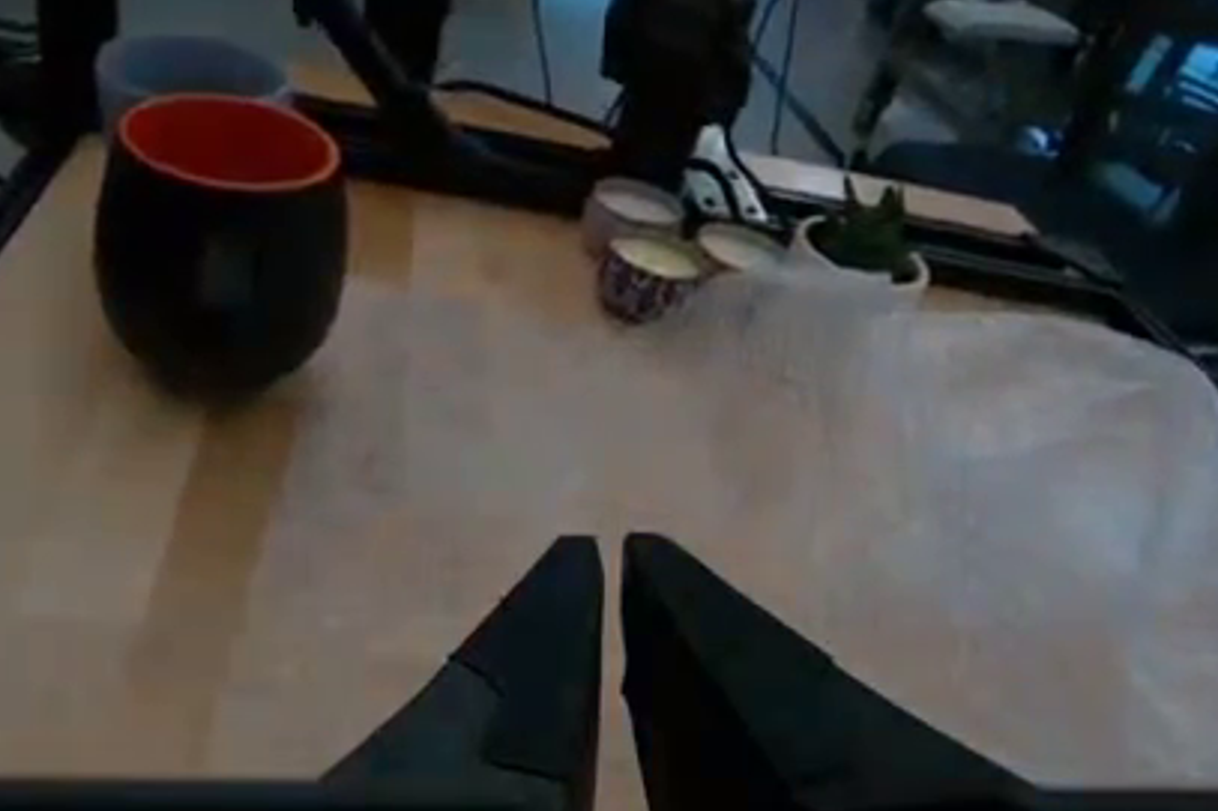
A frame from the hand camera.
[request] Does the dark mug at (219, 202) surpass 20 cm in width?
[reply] no
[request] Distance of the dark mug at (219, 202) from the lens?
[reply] 37.7 cm
